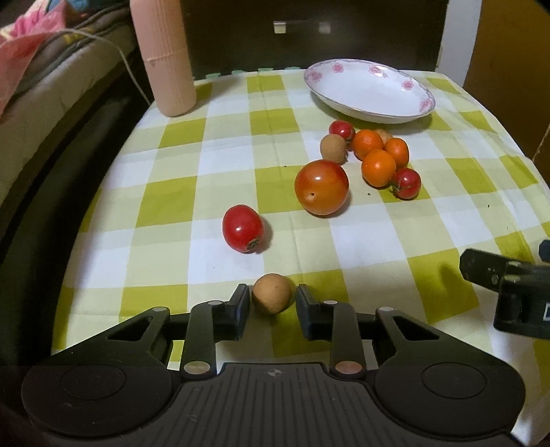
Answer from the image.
In this image, is the spot at pixel (276, 150) over 65 centimetres away from the camera? True or false? Answer: False
Checking: how far is the spot at pixel (213, 105) from the spot at pixel (415, 101)? I need it in centimetres. Answer: 29.2
What's the camera-distance offset of the spot at pixel (180, 211) beyond the spot at pixel (206, 319)? I need it in centimetres. Answer: 12.8
The spot at pixel (415, 101) — depth? I need it in centimetres. Answer: 29.7
What distance separates the spot at pixel (387, 276) from the camera? I need it in centimetres. Answer: 17.9
What is the distance between the camera and the spot at pixel (213, 105)? I need it in centimetres. Answer: 32.6
Tell me how far it is between the spot at pixel (387, 276) and the spot at pixel (377, 144). I need it in centimetres. Answer: 13.3
